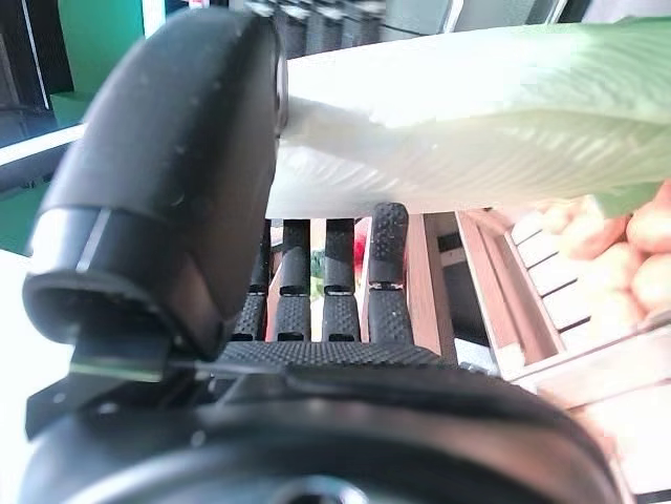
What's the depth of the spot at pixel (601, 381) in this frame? 308 millimetres
